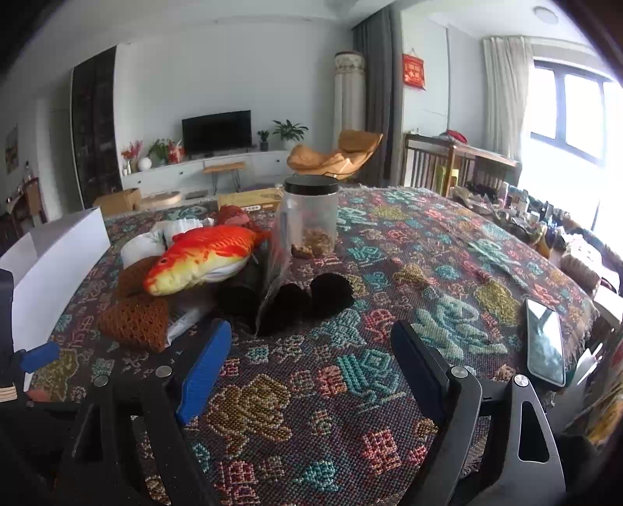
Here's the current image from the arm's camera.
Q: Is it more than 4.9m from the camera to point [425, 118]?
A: No.
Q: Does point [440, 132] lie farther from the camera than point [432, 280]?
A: Yes.
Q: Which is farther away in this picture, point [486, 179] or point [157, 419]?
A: Given point [486, 179] and point [157, 419], the farther one from the lens is point [486, 179].
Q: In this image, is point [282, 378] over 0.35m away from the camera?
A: No.
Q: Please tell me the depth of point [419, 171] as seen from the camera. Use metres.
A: The distance between the lens and point [419, 171] is 2.20m.
